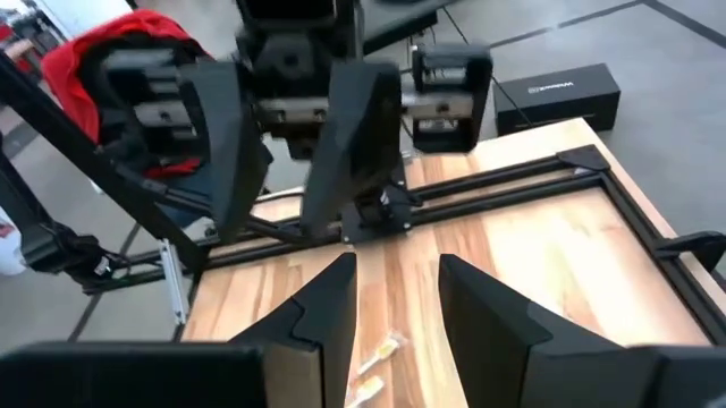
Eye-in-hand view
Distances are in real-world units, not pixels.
pixel (413, 269) / pixel (356, 156) distance: 446 millimetres
lens-to-pixel (356, 156) distance: 160 millimetres
distance from pixel (293, 109) to pixel (82, 248): 764 millimetres
camera-nearest of pixel (293, 109) and pixel (413, 269): Pixel (293, 109)
pixel (73, 263) camera distance: 714 millimetres
depth of pixel (82, 248): 725 millimetres
extra camera distance pixel (589, 220) compared to pixel (111, 83): 372 millimetres
